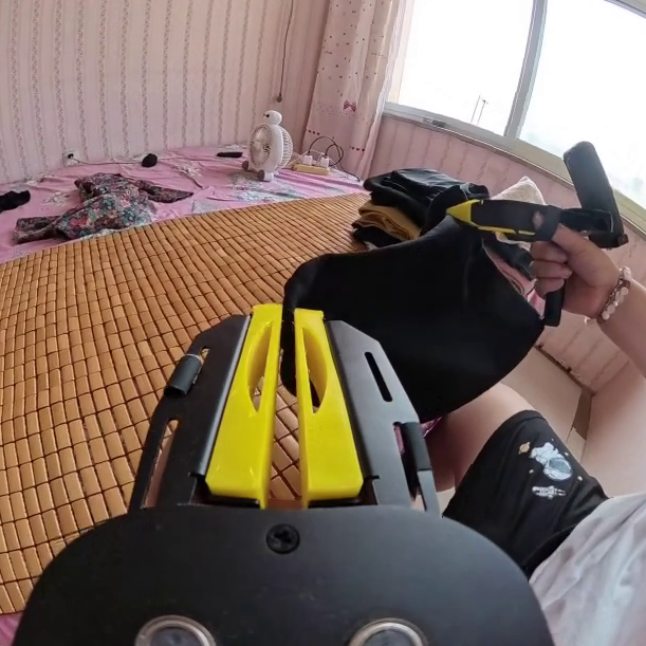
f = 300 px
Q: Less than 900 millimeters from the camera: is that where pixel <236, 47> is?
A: no
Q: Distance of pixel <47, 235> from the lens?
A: approx. 24.9 inches
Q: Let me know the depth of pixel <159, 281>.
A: approx. 24.1 inches
